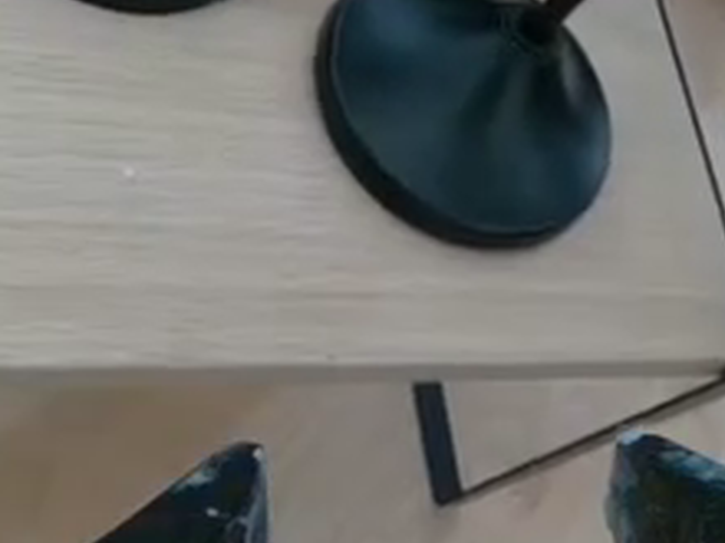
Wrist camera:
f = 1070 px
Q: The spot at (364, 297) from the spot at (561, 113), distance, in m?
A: 0.061 meters
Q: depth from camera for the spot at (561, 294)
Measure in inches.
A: 8.9 inches
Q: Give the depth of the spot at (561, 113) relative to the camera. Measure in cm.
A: 22.8 centimeters
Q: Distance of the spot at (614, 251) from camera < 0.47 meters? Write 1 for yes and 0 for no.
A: 1
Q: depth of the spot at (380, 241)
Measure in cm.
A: 21.2 centimeters
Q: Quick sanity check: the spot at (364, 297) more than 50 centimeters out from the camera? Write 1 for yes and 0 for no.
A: 0
